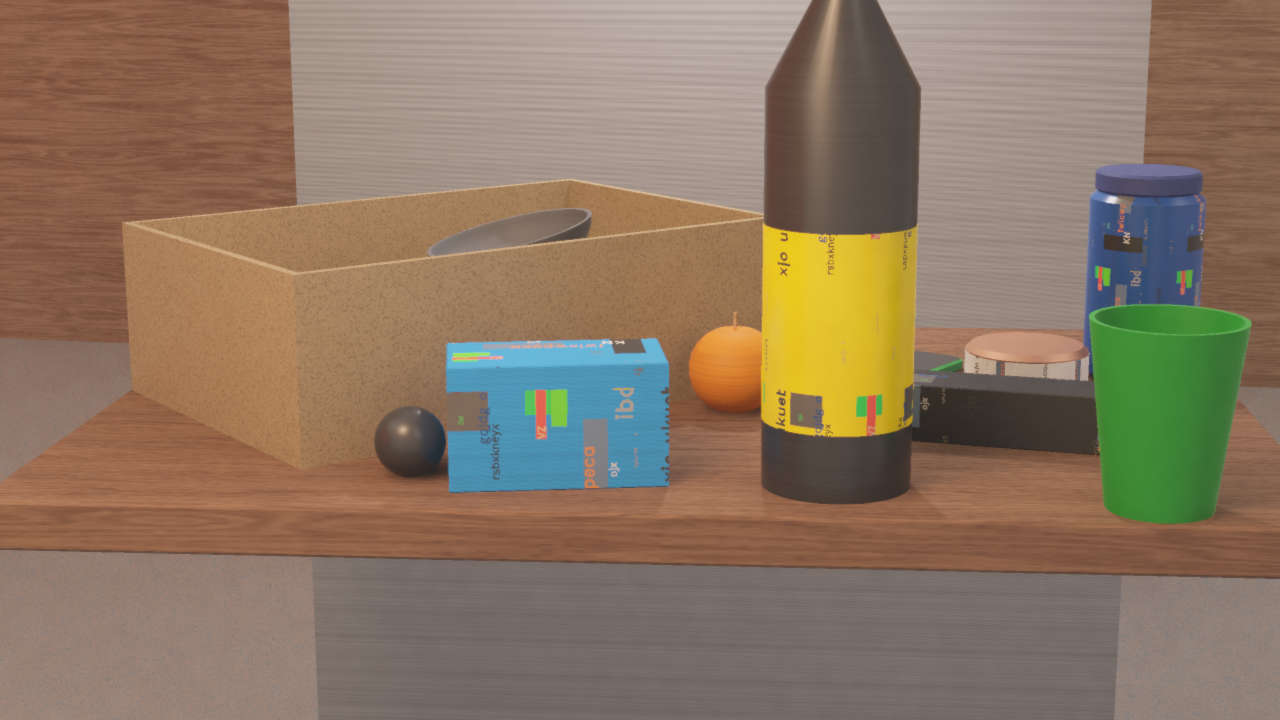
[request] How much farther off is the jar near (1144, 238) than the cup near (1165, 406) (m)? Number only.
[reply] 0.31
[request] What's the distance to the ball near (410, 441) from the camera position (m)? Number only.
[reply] 1.16
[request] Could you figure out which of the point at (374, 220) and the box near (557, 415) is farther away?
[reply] point at (374, 220)
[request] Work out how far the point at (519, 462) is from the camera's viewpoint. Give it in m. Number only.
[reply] 1.15
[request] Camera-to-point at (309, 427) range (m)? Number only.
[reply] 1.20
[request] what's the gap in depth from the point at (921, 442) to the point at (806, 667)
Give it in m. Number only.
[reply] 0.71
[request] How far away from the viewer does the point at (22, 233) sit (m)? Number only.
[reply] 4.71
